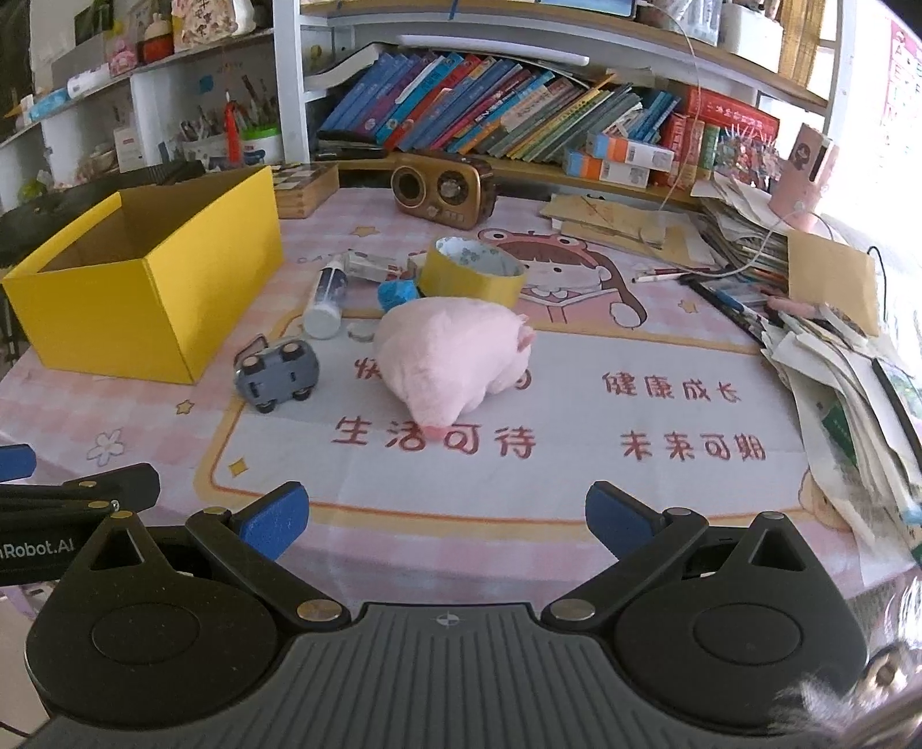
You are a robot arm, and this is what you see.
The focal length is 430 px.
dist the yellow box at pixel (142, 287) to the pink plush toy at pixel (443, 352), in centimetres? They're about 21.2 cm apart.
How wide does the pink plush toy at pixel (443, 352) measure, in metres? I'd put it at 0.089 m.
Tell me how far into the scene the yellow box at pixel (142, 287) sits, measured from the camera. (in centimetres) I'd estimate 23.8 cm.
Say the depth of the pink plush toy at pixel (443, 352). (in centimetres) I'd say 24.5 cm.
